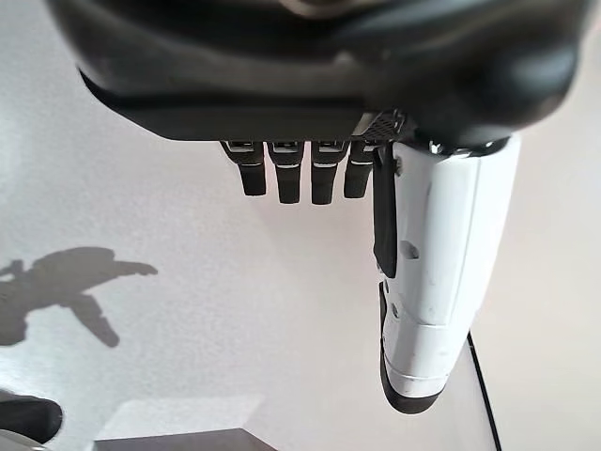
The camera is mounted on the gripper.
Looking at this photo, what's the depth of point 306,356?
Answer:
About 82 cm.
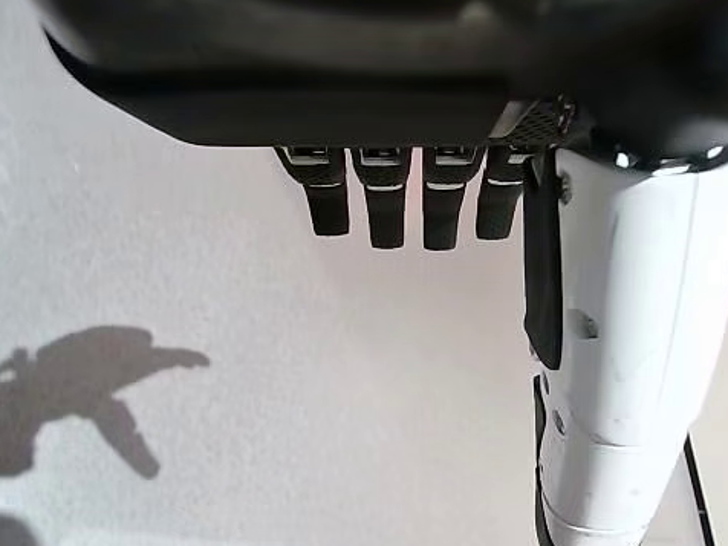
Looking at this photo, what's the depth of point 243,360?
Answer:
About 71 cm.
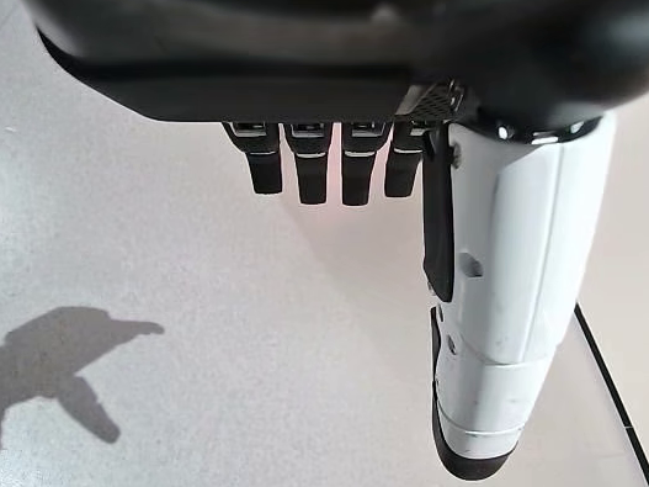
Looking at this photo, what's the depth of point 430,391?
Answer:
About 92 cm.
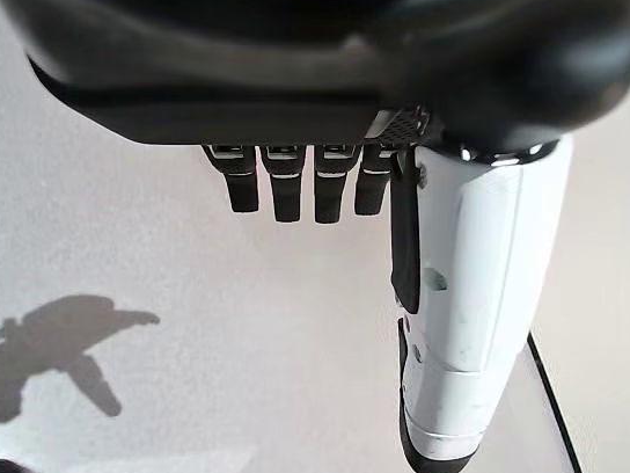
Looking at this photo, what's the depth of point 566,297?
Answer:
About 133 cm.
